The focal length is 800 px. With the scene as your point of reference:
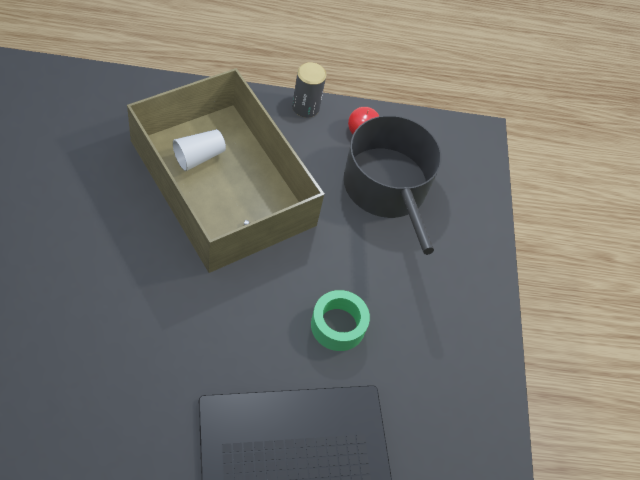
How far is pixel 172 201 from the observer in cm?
167.3

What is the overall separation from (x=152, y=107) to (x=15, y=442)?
0.739 metres

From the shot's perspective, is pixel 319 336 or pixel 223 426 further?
pixel 319 336

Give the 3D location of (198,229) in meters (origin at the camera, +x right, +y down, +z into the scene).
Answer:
(-0.239, -0.021, 1.577)

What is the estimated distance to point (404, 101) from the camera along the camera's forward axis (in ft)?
9.456

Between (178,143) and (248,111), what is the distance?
0.192 m

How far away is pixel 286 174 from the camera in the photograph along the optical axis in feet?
5.779

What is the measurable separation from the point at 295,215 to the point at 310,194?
0.231 ft

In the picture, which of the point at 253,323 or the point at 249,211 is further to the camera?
the point at 249,211

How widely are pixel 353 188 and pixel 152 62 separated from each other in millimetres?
1354

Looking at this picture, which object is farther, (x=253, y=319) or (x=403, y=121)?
(x=403, y=121)

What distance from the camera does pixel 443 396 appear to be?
1.567 metres

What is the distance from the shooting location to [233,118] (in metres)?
1.861

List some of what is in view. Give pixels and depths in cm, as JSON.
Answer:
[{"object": "cup", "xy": [198, 148], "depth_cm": 172.4}, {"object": "pot", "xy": [393, 164], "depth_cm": 185.1}]

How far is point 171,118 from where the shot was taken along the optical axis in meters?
1.798

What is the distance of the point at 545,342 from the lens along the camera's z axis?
2436 mm

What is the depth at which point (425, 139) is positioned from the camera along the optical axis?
179.1 centimetres

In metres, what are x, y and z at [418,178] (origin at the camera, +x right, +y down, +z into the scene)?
(0.226, -0.141, 1.839)
